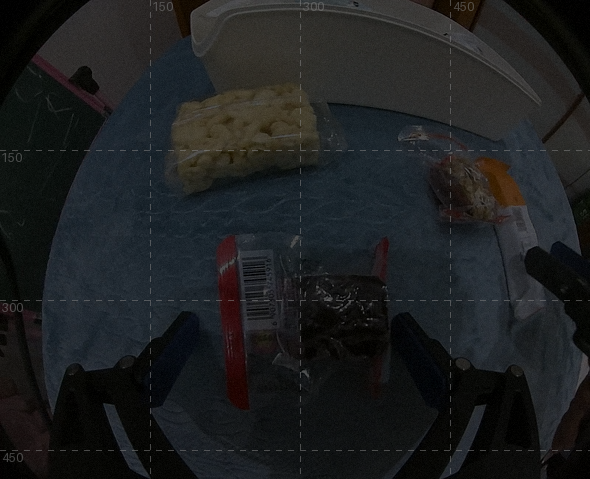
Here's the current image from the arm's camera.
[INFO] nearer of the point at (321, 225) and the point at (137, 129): The point at (321, 225).
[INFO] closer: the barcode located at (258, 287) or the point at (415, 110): The barcode located at (258, 287).
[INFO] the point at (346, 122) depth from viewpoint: 143 millimetres.
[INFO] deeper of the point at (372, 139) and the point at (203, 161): The point at (372, 139).
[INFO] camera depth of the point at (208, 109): 111 millimetres.
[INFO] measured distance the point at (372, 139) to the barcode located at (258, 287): 124 millimetres.
